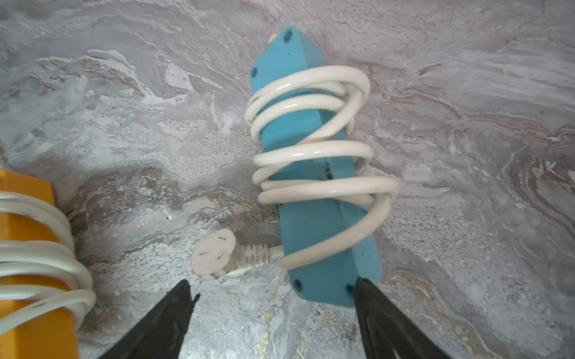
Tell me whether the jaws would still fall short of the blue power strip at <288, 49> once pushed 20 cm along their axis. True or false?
False
